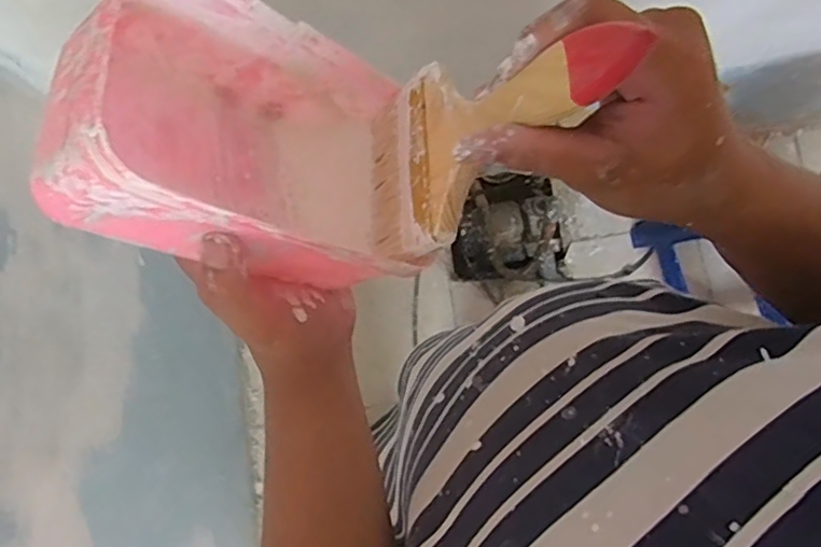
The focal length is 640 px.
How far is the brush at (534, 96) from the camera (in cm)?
28.3
